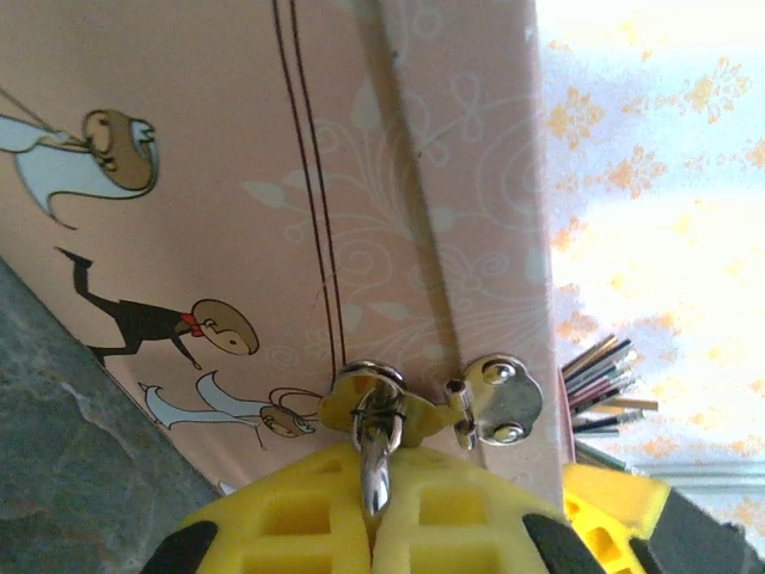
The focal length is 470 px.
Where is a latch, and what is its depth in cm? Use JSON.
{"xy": [493, 407], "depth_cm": 8.2}
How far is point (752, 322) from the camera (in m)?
0.578
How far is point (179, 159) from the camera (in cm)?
6.1
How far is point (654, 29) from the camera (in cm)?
39.7
